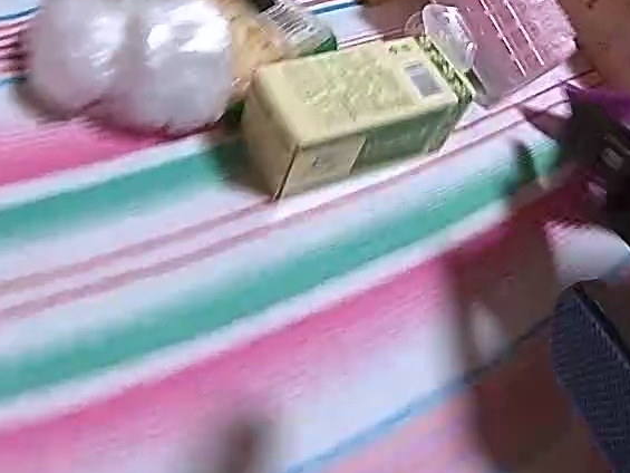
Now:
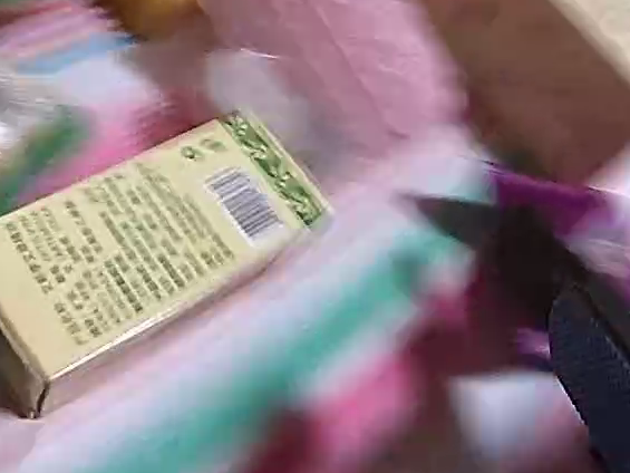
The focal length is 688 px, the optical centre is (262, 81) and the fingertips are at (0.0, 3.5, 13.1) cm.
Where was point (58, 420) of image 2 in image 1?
[292, 203]
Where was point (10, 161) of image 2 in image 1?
[292, 51]
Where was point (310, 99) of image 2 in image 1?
[476, 42]
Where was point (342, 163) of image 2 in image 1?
[493, 85]
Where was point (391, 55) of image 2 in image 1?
[530, 13]
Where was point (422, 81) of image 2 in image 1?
[550, 32]
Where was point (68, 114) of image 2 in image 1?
[327, 33]
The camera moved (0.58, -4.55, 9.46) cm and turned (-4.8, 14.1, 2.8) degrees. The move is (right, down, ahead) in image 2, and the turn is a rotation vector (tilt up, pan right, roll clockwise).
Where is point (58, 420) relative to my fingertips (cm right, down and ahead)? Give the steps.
Same point in image 1: (292, 203)
Lens distortion: too large to triangulate
Estimated depth: about 12.3 cm
Right of the camera: about -4.1 cm
Down from the camera: about 6.9 cm
Offset = (right, down, depth) - fingertips = (-4.1, 6.9, 12.3) - (0.0, 3.5, 13.1) = (-4.1, 3.4, -0.8) cm
Would the fingertips close on that exact spot? no
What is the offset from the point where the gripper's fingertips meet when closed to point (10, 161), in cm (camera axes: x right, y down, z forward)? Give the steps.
Same point in image 1: (292, 51)
Lens distortion: large, but it has little effect on this depth
With the camera's turn undone = (292, 51) rotated by (4.8, -14.1, -2.8) degrees = (117, -6)
Shift in y = -6 - 161 = -167 px
Pixels from centre = -6 - 81 = -87 px
Depth = (focal length * move down - pixels from centre * move ahead) / shift = (688 * (-4.55) - (-87) * 9.46) / (-167) = (-3130.4 - (-823.02)) / (-167) = -2307.38 / (-167) = 13.8 cm
Right of the camera: about -5.3 cm
Down from the camera: about 1.7 cm
Offset = (right, down, depth) - fingertips = (-5.3, 1.7, 13.8) - (0.0, 3.5, 13.1) = (-5.3, -1.8, 0.7) cm
Would the fingertips close on that exact spot? no
